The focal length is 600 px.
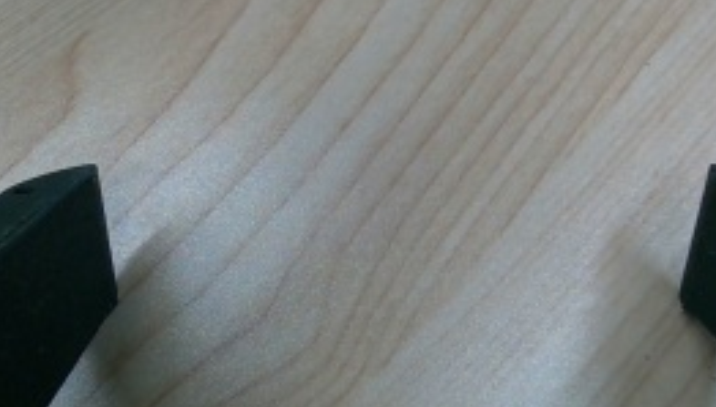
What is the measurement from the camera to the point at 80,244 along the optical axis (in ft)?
0.257

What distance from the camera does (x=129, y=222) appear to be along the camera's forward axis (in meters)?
0.102

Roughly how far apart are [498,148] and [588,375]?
41 millimetres

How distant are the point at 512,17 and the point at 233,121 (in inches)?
2.34

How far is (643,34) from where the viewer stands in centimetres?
11.8

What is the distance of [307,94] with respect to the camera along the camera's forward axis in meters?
0.112

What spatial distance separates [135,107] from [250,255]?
0.037m

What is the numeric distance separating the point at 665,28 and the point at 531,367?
0.074 m

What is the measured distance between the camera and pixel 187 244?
100mm

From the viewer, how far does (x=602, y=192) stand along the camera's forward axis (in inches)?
4.14

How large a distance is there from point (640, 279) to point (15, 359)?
0.092 m

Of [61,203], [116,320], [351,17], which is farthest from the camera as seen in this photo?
[351,17]

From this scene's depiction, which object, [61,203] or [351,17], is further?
[351,17]

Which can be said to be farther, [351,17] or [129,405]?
[351,17]

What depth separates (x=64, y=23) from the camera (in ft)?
0.384

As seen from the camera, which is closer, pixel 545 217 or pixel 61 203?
pixel 61 203

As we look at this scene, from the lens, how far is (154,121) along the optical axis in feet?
0.358

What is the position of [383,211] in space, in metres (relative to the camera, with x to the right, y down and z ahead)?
(0.004, 0.001, 0.103)

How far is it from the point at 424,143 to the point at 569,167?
0.026 m

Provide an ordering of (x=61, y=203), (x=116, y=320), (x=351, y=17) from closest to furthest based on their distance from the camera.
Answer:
(x=61, y=203), (x=116, y=320), (x=351, y=17)

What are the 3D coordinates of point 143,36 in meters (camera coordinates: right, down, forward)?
(-0.043, -0.033, 0.116)

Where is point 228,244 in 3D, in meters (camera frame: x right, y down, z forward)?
(-0.022, 0.007, 0.100)

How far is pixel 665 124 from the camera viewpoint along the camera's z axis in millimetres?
110
